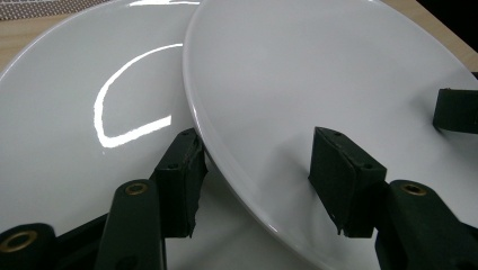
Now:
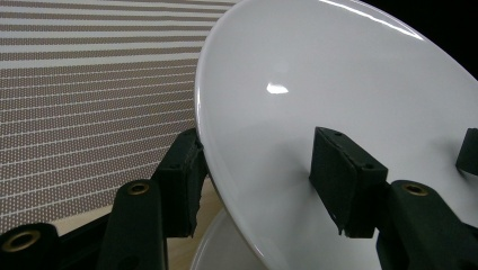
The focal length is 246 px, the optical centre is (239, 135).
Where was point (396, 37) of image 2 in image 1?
out of view
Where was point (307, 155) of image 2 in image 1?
moved
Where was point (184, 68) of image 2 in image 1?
out of view
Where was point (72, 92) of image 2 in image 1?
out of view
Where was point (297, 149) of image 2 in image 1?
moved
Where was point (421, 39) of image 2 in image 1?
out of view
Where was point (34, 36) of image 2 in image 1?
out of view
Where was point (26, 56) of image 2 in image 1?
out of view
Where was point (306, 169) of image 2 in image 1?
moved
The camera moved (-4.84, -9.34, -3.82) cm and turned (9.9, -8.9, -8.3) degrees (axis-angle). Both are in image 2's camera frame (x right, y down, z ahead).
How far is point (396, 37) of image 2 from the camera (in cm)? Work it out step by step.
Match in image 1: out of view, so can't triangulate
Estimated depth ≈ 17.4 cm
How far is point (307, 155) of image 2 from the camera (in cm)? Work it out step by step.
Match in image 1: it moved, so can't triangulate
Estimated depth ≈ 10.7 cm
